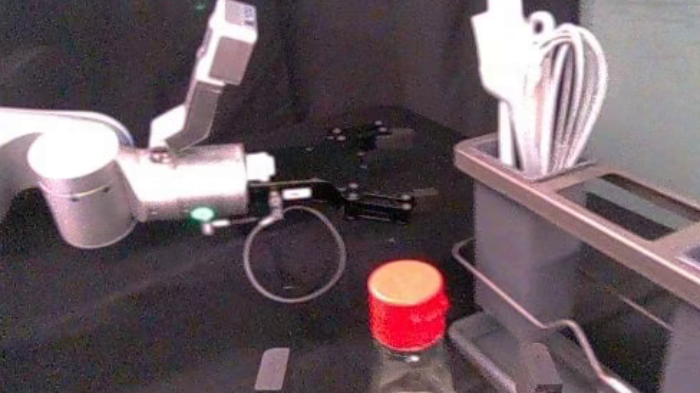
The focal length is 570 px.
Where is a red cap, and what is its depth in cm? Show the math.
Location: (406, 287)
Opposite edges: (405, 260), (411, 348)
Span in the image = √((411 − 405)² + (348 − 260)²) = 88 px
True span ≈ 3.5 cm
Depth = focal length × true span ÷ span in the image = 570 × 3.5 ÷ 88 = 22.7 cm
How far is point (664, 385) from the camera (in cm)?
26.8
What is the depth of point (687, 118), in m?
0.823
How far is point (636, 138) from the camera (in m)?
0.910
